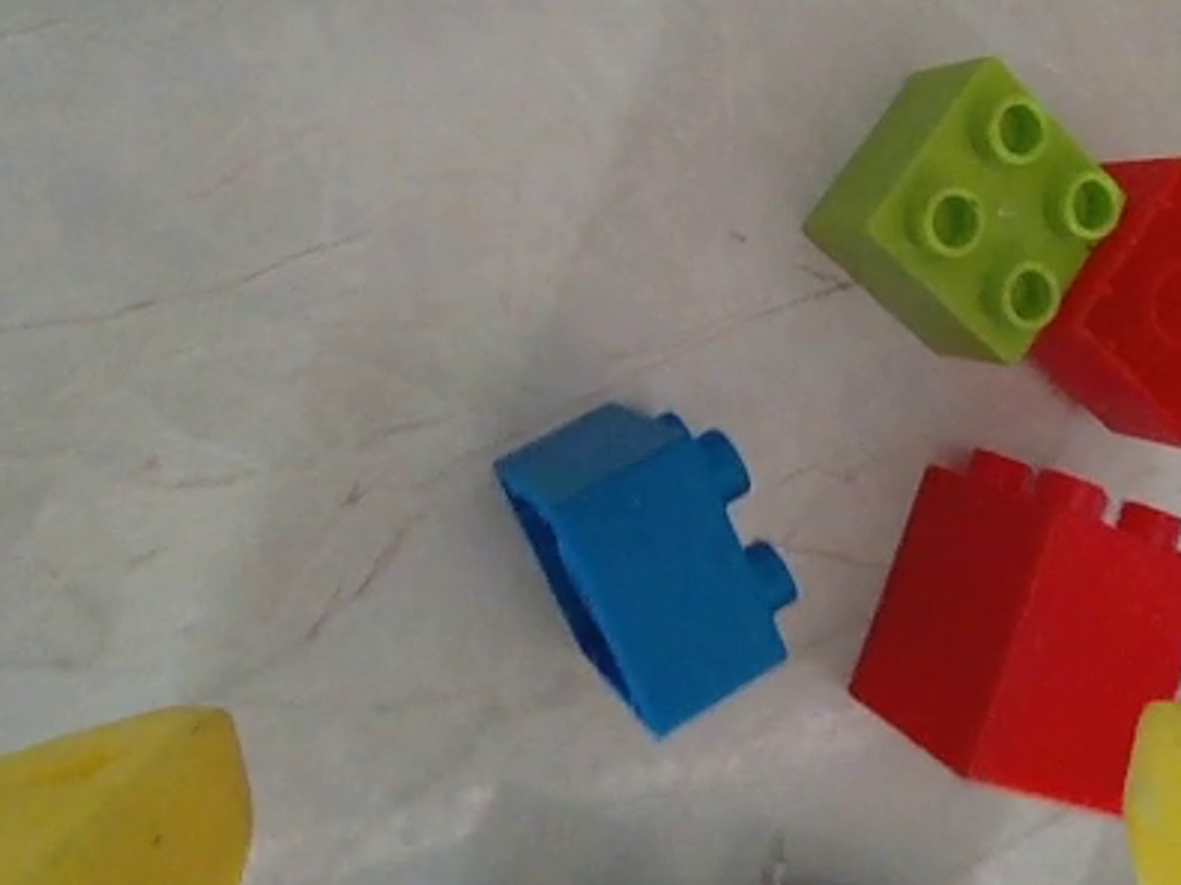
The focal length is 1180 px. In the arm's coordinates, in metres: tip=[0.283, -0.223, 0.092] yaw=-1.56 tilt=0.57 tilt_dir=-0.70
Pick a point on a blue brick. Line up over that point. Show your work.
Blue brick: pixel (617, 497)
Going straight down, the gripper lands at: (476, 568)
Error right in the picture ≈ 0.009 m
Error up in the picture ≈ 0.014 m
Picture right, in the arm's axes = (cos(yaw), sin(yaw)) = (cos(-1.56), sin(-1.56)) = (0.011, -1.000)
Picture up, in the arm's axes = (-sin(yaw), cos(yaw)) = (1.000, 0.011)
Move = error right · picture right + error up · picture up = 0.009 · (0.011, -1.000) + 0.014 · (1.000, 0.011) = (0.014, -0.009) m
New position = tip + move = (0.283, -0.223) + (0.014, -0.009) = (0.297, -0.232) m
Length of the move = √(0.014² + (-0.009)²) = 0.017 m
Already lined up (within 0.02 m)? 0.017 < 0.02, so yes
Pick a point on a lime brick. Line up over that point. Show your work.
Lime brick: pixel (970, 207)
Going straight down, the gripper lands at: (476, 568)
Error right in the picture ≈ 0.062 m
Error up in the picture ≈ 0.048 m
Picture right, in the arm's axes = (cos(yaw), sin(yaw)) = (cos(-1.56), sin(-1.56)) = (0.011, -1.000)
Picture up, in the arm's axes = (-sin(yaw), cos(yaw)) = (1.000, 0.011)
Move = error right · picture right + error up · picture up = 0.062 · (0.011, -1.000) + 0.048 · (1.000, 0.011) = (0.049, -0.061) m
New position = tip + move = (0.283, -0.223) + (0.049, -0.061) = (0.332, -0.284) m
Length of the move = √(0.049² + (-0.061)²) = 0.078 m
Already lined up (within 0.02 m)? 0.078 ≥ 0.02, so no
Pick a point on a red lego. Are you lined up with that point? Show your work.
Red lego: pixel (1035, 620)
Going straight down, the gripper lands at: (476, 568)
Error right in the picture ≈ 0.068 m
Error up in the picture ≈ -0.007 m
Picture right, in the arm's axes = (cos(yaw), sin(yaw)) = (cos(-1.56), sin(-1.56)) = (0.011, -1.000)
Picture up, in the arm's axes = (-sin(yaw), cos(yaw)) = (1.000, 0.011)
Move = error right · picture right + error up · picture up = 0.068 · (0.011, -1.000) + (-0.007) · (1.000, 0.011) = (-0.006, -0.068) m
New position = tip + move = (0.283, -0.223) + (-0.006, -0.068) = (0.277, -0.291) m
Length of the move = √((-0.006)² + (-0.068)²) = 0.068 m
Lined up (within 0.02 m)? 0.068 ≥ 0.02, so no
